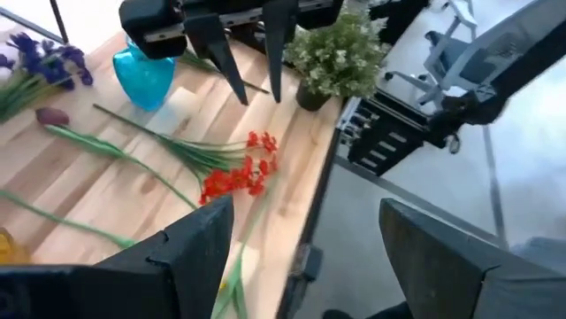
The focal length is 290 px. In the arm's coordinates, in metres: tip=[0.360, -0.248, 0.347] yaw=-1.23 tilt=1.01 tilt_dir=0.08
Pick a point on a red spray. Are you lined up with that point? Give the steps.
Red spray: pixel (235, 173)
Spot straight below the gripper: (194, 315)
Error right in the image ~ 0.025 m
Error up in the image ~ 0.199 m
Image right, in the arm's axes = (cos(yaw), sin(yaw)) = (cos(-1.23), sin(-1.23)) = (0.334, -0.942)
Image up, in the arm's axes = (-sin(yaw), cos(yaw)) = (0.942, 0.334)
Move = error right * image right + error up * image up = 0.025 * (0.334, -0.942) + 0.199 * (0.942, 0.334) = (0.196, 0.043) m
New position = tip + move = (0.360, -0.248) + (0.196, 0.043) = (0.556, -0.205) m
Length of the move = sqrt(0.196**2 + 0.043**2) = 0.201 m
Lined up (within 0.02 m)? 0.201 >= 0.02, so no
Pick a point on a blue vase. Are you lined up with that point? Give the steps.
Blue vase: pixel (144, 75)
Spot straight below the gripper: (194, 315)
Error right in the image ~ -0.140 m
Error up in the image ~ 0.311 m
Image right, in the arm's axes = (cos(yaw), sin(yaw)) = (cos(-1.23), sin(-1.23)) = (0.334, -0.942)
Image up, in the arm's axes = (-sin(yaw), cos(yaw)) = (0.942, 0.334)
Move = error right * image right + error up * image up = -0.140 * (0.334, -0.942) + 0.311 * (0.942, 0.334) = (0.246, 0.236) m
New position = tip + move = (0.360, -0.248) + (0.246, 0.236) = (0.606, -0.012) m
Length of the move = sqrt(0.246**2 + 0.236**2) = 0.341 m
Lined up (within 0.02 m)? 0.341 >= 0.02, so no
